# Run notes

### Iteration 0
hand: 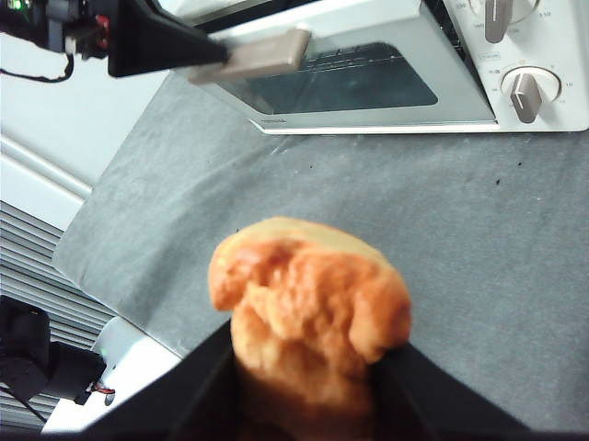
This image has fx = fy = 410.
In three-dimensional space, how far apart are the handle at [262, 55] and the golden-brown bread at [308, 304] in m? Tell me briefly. It comes to 0.277 m.

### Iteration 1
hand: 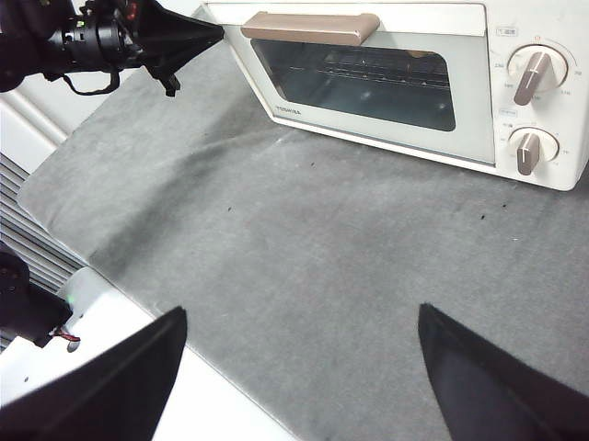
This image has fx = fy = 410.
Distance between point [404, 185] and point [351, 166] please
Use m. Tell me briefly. Approximately 0.074 m.
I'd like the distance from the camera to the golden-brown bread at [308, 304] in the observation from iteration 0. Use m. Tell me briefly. It's roughly 0.082 m from the lens.
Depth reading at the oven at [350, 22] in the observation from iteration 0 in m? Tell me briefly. It's about 0.286 m away.
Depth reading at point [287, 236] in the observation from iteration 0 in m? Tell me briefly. Point [287, 236] in the observation from iteration 0 sits about 0.094 m away.
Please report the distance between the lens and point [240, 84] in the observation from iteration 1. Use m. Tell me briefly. Maybe 0.689 m.
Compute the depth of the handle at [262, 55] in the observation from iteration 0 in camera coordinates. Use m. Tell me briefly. I'd say 0.317 m.
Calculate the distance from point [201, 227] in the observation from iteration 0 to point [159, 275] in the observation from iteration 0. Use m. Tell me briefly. They're about 0.086 m apart.
